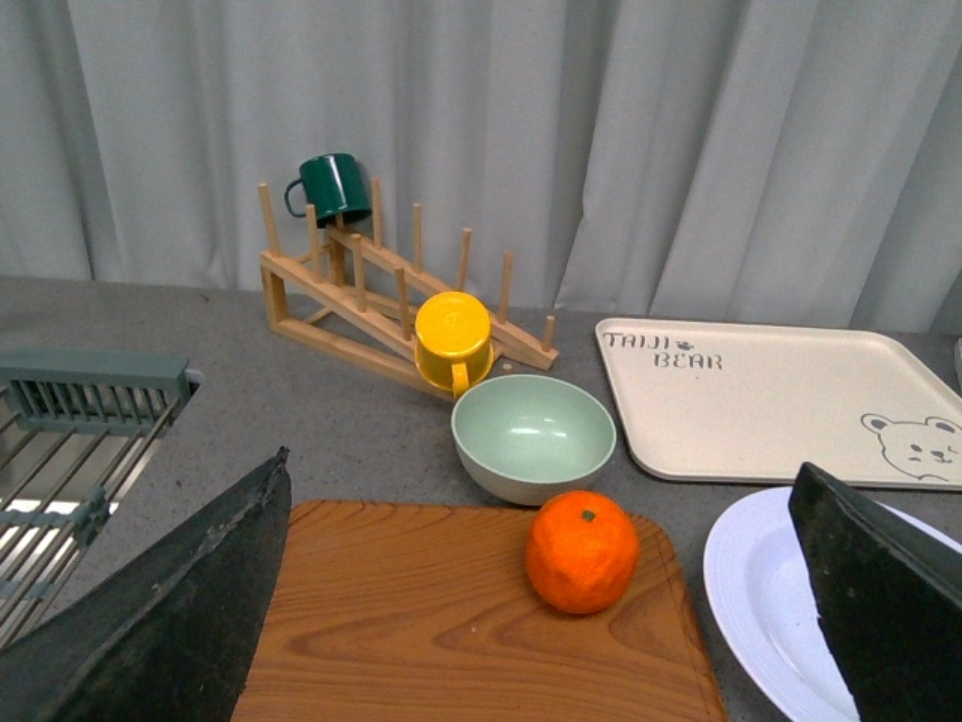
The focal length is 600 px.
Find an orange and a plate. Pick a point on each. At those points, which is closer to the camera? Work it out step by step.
Orange: pixel (582, 549), depth ≈ 37.0 cm
Plate: pixel (756, 575), depth ≈ 43.3 cm
Compare the depths: 37.0 < 43.3
Answer: orange
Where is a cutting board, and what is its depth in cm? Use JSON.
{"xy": [406, 615], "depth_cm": 39.8}
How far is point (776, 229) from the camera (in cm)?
72.9
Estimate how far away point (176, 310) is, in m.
0.74
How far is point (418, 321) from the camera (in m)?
0.54
